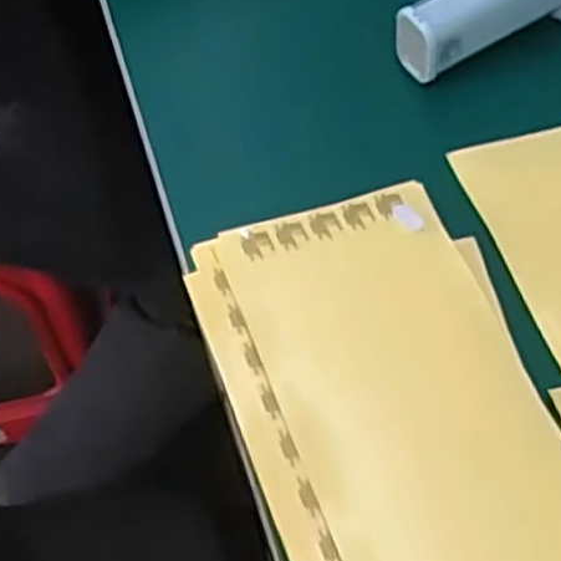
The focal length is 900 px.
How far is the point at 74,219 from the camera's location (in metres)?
0.731

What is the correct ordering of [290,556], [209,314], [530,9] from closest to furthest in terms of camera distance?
[290,556], [209,314], [530,9]

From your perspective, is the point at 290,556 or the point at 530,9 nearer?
the point at 290,556

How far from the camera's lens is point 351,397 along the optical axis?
376 millimetres

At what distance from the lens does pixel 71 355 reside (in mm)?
910

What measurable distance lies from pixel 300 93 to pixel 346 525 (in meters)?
0.408

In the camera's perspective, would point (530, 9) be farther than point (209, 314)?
Yes

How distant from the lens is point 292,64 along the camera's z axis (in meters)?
0.664

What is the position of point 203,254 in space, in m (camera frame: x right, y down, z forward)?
(-0.035, -0.012, 0.423)

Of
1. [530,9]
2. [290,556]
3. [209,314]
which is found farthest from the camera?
[530,9]

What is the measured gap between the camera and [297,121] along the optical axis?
691 millimetres

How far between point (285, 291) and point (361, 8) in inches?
12.41

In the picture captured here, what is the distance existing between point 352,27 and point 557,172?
0.854ft

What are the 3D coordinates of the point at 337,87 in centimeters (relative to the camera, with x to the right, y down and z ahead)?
(4.4, -14.5, 67.6)

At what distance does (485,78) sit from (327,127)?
12.5cm

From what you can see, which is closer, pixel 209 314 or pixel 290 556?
pixel 290 556

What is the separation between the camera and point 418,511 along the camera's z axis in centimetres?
34.9

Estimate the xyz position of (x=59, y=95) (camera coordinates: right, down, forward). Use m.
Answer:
(-0.172, -0.145, 0.719)

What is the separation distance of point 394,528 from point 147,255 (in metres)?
0.465

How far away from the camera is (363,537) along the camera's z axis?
1.126ft

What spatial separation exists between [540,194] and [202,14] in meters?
0.303

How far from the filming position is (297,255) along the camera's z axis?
1.363 feet

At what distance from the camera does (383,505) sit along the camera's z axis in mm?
350
